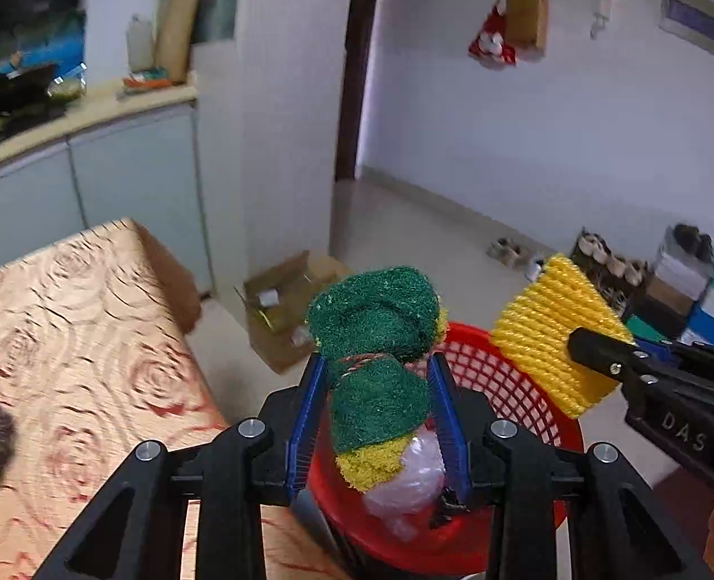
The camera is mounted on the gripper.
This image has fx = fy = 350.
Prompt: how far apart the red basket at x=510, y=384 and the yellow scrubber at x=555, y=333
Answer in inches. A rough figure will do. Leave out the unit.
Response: 5

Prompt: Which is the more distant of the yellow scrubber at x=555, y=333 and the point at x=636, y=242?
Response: point at x=636, y=242

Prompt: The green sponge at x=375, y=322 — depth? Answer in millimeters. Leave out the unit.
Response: 115

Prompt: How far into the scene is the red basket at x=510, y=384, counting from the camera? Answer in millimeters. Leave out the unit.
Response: 276

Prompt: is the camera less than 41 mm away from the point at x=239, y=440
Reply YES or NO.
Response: NO

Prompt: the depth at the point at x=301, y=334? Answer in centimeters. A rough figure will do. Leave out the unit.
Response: 100

